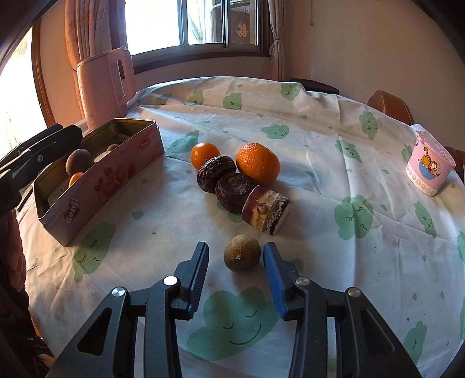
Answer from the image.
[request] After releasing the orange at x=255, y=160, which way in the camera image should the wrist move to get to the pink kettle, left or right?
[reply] left
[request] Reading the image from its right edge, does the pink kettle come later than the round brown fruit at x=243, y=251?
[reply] yes
